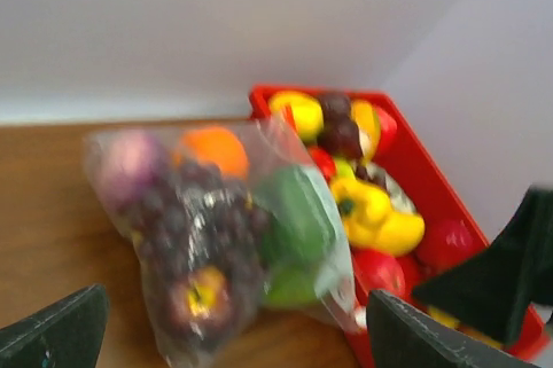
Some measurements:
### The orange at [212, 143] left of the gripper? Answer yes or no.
yes

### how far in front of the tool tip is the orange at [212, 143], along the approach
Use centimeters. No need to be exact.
24 cm

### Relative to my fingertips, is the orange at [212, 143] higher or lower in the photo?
higher

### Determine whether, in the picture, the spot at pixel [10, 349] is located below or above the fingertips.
below

